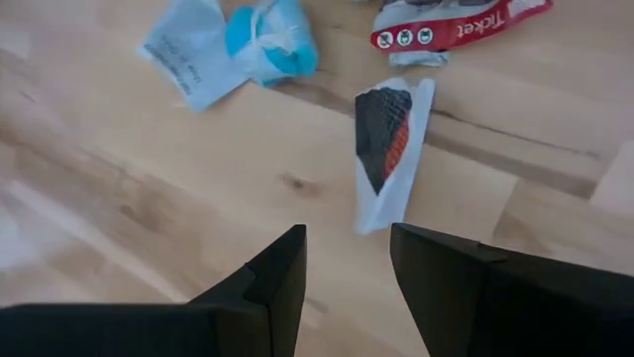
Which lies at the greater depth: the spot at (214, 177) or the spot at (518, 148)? The spot at (214, 177).
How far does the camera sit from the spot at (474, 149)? 6.6 inches.
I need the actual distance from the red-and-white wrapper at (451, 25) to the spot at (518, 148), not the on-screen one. 2.7 inches.
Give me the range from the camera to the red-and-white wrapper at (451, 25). 6.1 inches.
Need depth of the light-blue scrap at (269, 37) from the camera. 6.7 inches.
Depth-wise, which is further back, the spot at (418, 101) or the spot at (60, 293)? The spot at (60, 293).
